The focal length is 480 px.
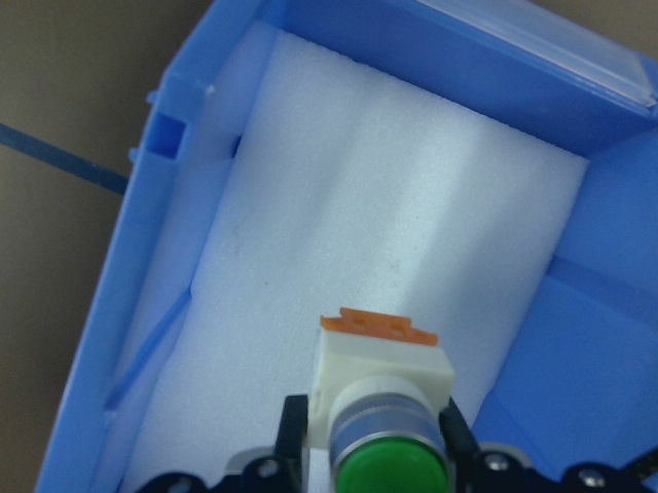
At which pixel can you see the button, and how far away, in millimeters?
[382, 406], 134 millimeters

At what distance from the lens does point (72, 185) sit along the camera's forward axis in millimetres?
266

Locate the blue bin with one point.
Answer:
(114, 309)

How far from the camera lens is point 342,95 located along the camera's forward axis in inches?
10.30

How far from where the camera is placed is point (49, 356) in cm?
28.4

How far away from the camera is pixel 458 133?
0.888 ft

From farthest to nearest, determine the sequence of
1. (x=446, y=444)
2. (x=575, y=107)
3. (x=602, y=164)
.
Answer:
(x=602, y=164) > (x=575, y=107) > (x=446, y=444)

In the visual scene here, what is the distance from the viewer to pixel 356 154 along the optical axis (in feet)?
0.879

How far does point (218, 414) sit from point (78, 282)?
0.114 meters

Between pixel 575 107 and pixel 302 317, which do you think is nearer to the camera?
pixel 575 107

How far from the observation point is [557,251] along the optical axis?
283 mm

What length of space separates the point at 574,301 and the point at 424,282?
8.1 cm

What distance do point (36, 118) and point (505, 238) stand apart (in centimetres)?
27.4

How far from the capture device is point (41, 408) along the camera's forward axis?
0.289m

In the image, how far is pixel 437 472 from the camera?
0.390ft

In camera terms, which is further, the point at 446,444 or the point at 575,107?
the point at 575,107

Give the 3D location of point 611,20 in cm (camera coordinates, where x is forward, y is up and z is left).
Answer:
(27.5, 13.1, -16.2)

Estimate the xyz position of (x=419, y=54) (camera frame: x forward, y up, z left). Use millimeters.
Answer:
(235, 94, -43)
